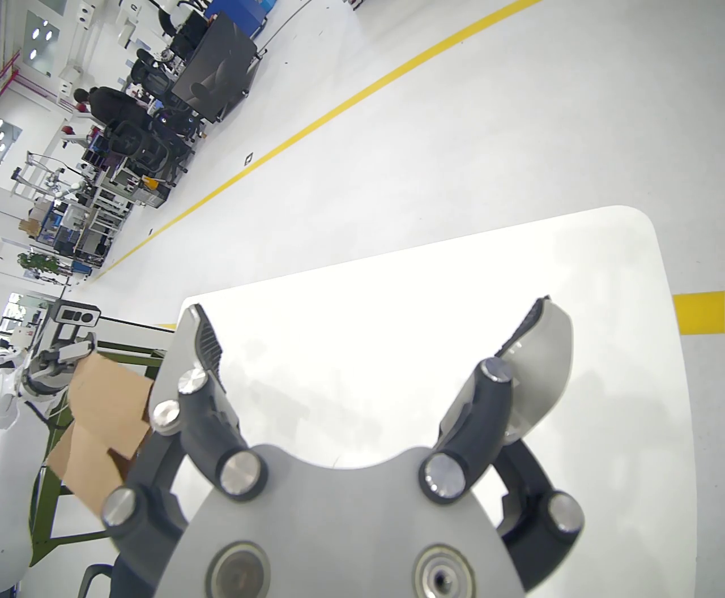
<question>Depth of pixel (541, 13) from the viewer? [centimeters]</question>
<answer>103.6</answer>
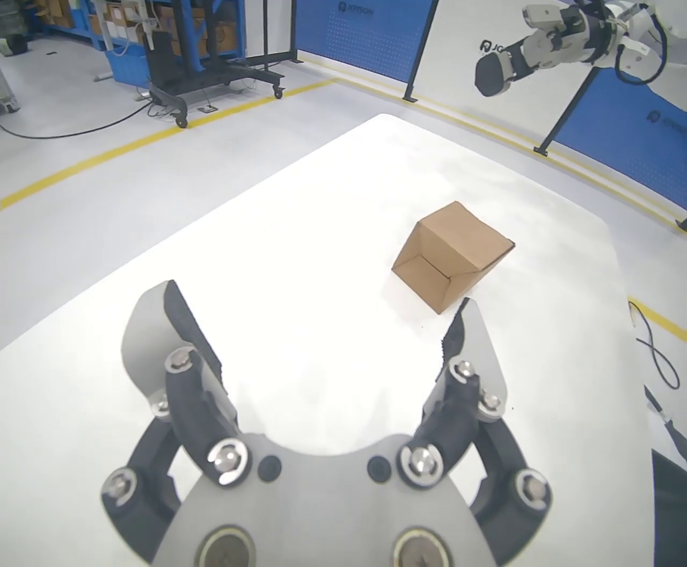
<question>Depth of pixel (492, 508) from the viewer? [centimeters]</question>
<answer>6.0</answer>
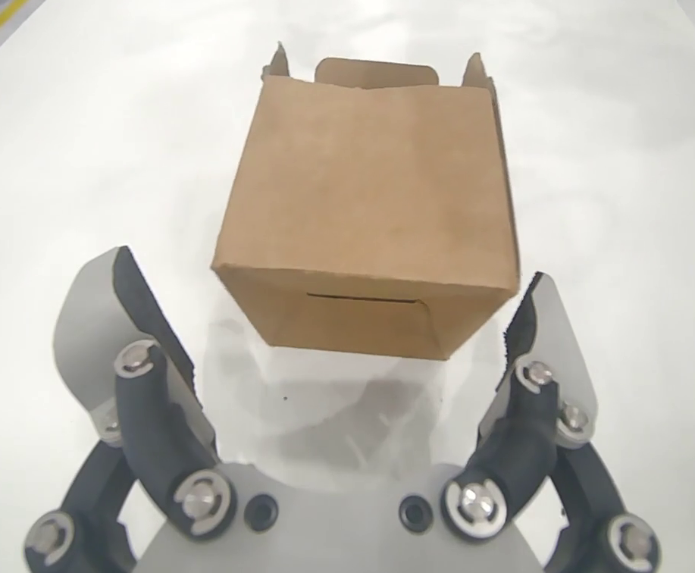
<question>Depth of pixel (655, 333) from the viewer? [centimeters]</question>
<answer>16.7</answer>
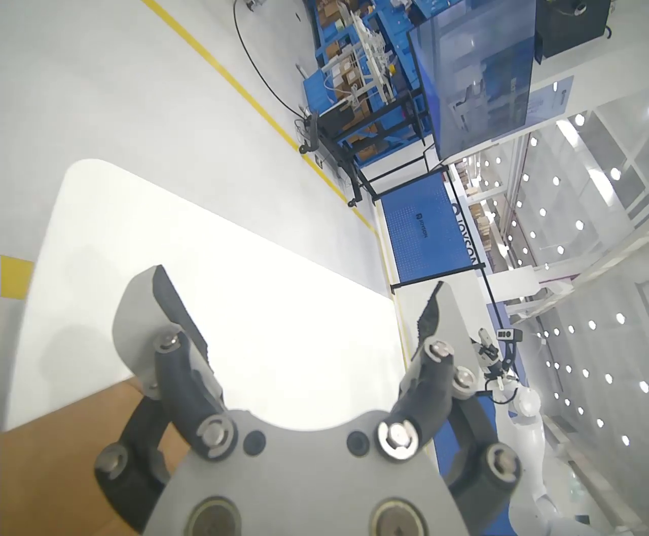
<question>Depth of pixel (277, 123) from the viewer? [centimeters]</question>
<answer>187.2</answer>
